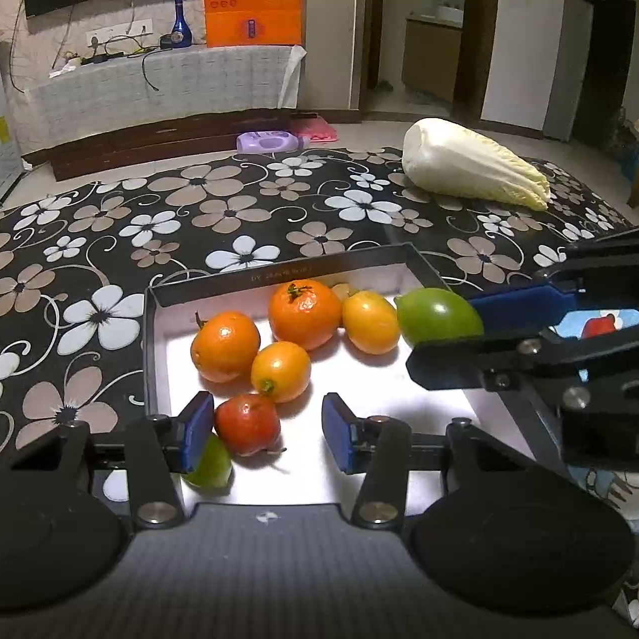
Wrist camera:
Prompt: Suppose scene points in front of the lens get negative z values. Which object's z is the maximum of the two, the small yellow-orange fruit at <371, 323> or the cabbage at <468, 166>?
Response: The small yellow-orange fruit.

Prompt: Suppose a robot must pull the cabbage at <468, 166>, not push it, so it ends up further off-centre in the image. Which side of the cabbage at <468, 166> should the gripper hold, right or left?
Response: Right.

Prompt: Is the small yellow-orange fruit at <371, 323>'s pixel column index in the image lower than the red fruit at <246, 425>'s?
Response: No.

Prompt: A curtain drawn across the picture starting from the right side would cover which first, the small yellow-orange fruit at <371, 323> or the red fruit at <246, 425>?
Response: The small yellow-orange fruit.

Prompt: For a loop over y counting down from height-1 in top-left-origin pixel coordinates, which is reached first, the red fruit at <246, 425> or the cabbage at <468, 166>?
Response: The red fruit.

